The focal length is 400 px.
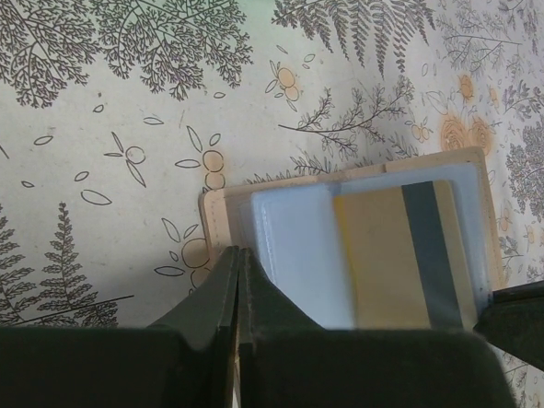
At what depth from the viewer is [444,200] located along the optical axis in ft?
0.47

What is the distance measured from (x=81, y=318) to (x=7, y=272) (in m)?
0.03

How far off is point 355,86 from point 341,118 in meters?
0.03

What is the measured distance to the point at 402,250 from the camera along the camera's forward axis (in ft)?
0.52

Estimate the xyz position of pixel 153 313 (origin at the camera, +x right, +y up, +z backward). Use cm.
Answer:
(-4.1, -3.7, -13.2)

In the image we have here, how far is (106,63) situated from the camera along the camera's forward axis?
134 mm

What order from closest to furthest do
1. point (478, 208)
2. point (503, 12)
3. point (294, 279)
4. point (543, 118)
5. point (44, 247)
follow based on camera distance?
point (44, 247) → point (478, 208) → point (294, 279) → point (503, 12) → point (543, 118)

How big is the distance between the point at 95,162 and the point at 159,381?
4.42 inches

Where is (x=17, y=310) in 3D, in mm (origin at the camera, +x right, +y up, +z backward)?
(-73, -31, -108)

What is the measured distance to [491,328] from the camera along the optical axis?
142mm

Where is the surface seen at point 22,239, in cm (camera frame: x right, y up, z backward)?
(-7.3, -1.1, -11.1)

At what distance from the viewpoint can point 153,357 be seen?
0.104 feet

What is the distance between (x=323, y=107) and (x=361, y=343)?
17.9 centimetres

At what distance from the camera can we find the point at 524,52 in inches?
15.52

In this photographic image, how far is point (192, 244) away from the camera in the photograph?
0.14 m

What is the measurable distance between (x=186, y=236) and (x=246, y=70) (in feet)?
0.26

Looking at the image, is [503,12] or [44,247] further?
[503,12]

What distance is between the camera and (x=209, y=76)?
161mm

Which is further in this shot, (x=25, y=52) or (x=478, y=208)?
(x=478, y=208)

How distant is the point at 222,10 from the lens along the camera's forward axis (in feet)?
0.56

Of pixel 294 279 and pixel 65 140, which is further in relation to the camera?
pixel 294 279

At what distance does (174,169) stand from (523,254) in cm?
30.1

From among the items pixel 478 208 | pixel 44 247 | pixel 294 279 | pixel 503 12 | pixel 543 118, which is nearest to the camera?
pixel 44 247
